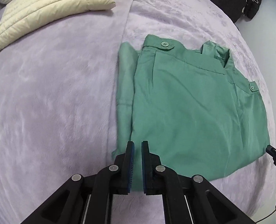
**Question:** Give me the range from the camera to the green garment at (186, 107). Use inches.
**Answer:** 7.8 inches.

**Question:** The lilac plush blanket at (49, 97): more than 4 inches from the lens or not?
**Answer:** Yes.

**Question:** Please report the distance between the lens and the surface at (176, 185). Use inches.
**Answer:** 2.3 inches.

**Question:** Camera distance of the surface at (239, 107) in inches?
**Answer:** 9.5 inches.

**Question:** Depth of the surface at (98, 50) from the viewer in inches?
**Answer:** 7.9 inches.

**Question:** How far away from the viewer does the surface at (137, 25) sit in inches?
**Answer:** 10.3 inches.

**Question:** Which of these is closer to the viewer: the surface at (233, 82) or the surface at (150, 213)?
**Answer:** The surface at (150, 213).

